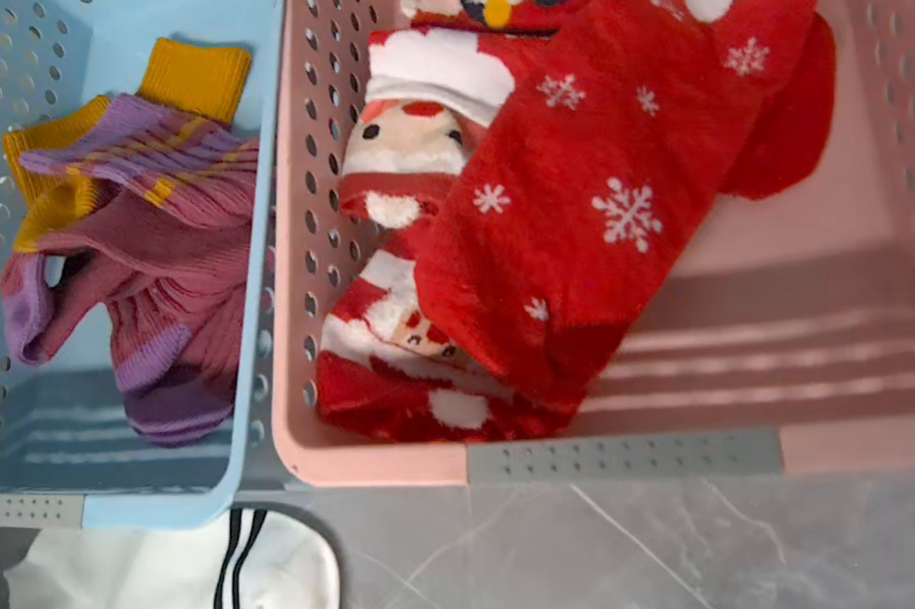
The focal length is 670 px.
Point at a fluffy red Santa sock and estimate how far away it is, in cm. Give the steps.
Position in the image: (580, 200)
Opposite edges: (583, 11), (762, 116)
Size in the image = sqrt((762 - 583)^2 + (116 - 11)^2) = 208 px
Real size ≈ 7.3 cm
Distance = focal length * real size / size in the image = 670 * 7.3 / 208 = 23.5 cm
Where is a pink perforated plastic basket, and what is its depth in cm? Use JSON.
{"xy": [866, 324], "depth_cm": 23.3}
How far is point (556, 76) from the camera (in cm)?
23.9
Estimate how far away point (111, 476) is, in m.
0.339
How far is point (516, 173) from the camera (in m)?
0.232
